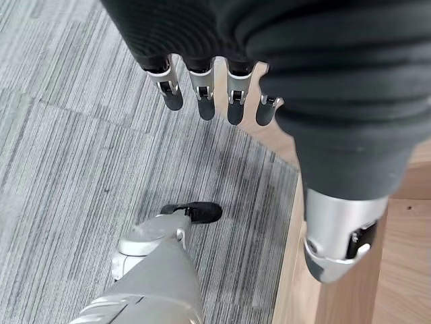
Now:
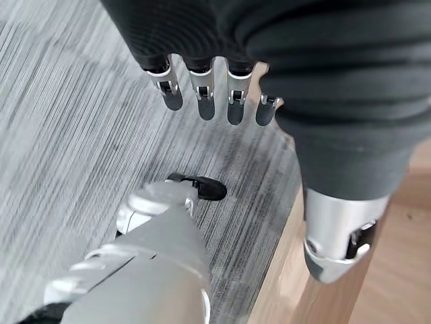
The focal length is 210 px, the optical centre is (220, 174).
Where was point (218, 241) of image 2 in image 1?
[222, 267]
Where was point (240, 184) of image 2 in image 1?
[234, 204]
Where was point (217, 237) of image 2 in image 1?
[220, 262]
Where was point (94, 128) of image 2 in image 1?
[84, 175]
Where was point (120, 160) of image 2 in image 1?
[113, 202]
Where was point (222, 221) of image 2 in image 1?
[222, 245]
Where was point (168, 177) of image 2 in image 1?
[161, 210]
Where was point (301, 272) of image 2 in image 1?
[311, 282]
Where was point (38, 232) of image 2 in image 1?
[41, 288]
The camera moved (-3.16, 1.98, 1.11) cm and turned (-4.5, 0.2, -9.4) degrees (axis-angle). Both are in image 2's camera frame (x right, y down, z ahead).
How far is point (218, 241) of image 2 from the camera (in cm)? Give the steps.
Same point in image 1: (222, 267)
Lens distortion: small
With the camera's turn undone = (222, 267) rotated by (4.5, -0.2, 9.4) degrees = (208, 247)
Disparity in x = 208 - 218 = -10 px
Pixels from centre = 208 - 220 = -12 px
Depth = (focal length * move right - pixels from centre * move ahead) / disparity = (210 * (-3.16) - (-12) * 1.11) / (-10) = (-663.6 - (-13.32)) / (-10) = -650.28 / (-10) = 65.0 cm
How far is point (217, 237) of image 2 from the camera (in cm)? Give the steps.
Same point in image 1: (220, 262)
Lens distortion: small
With the camera's turn undone = (220, 262) rotated by (4.5, -0.2, 9.4) degrees = (207, 242)
Disparity in x = 207 - 217 = -10 px
Pixels from centre = 207 - 220 = -13 px
Depth = (focal length * move right - pixels from centre * move ahead) / disparity = (210 * (-3.16) - (-13) * 1.11) / (-10) = (-663.6 - (-14.43)) / (-10) = -649.17 / (-10) = 64.9 cm
